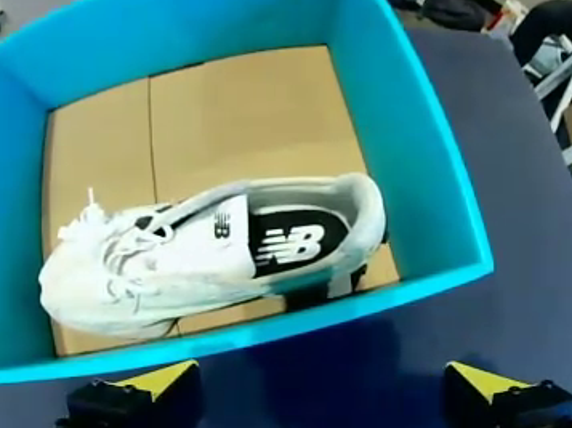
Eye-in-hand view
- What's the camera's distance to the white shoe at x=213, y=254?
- approx. 19.6 cm
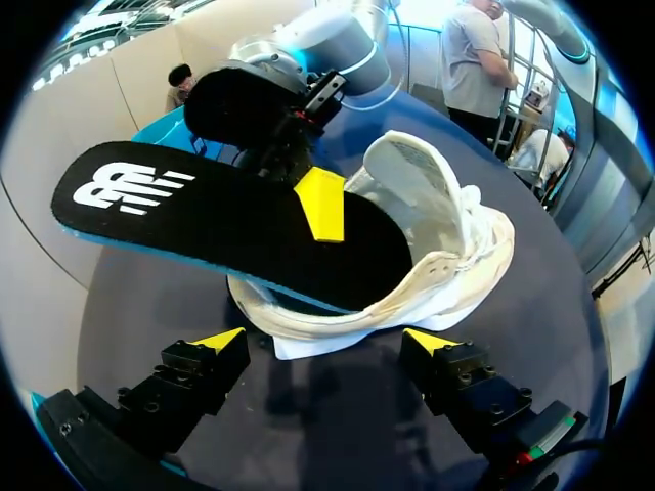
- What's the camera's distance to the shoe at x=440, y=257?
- approx. 10.9 cm
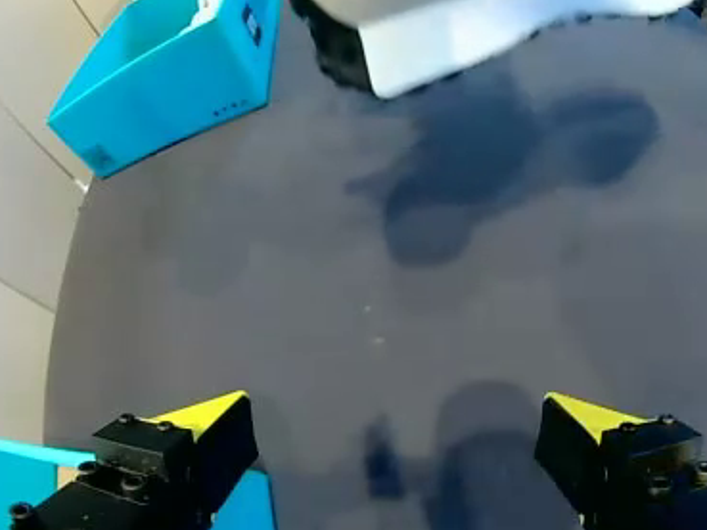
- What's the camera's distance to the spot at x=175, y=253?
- approx. 40.5 cm
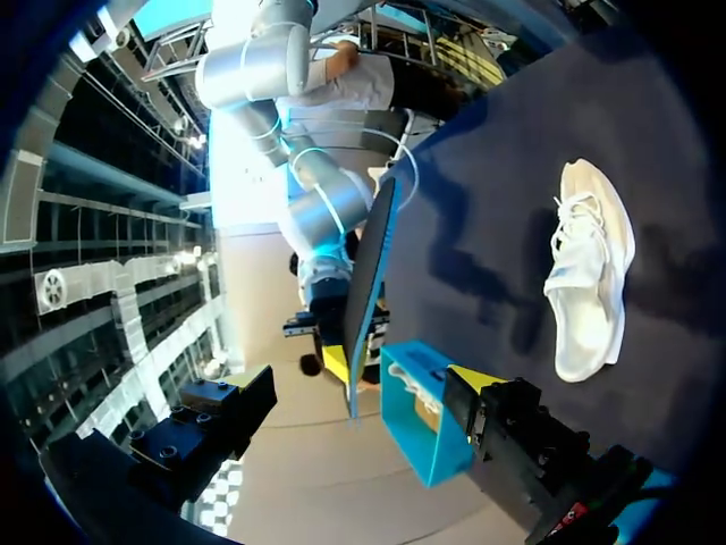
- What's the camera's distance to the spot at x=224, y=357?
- approx. 595.7 cm
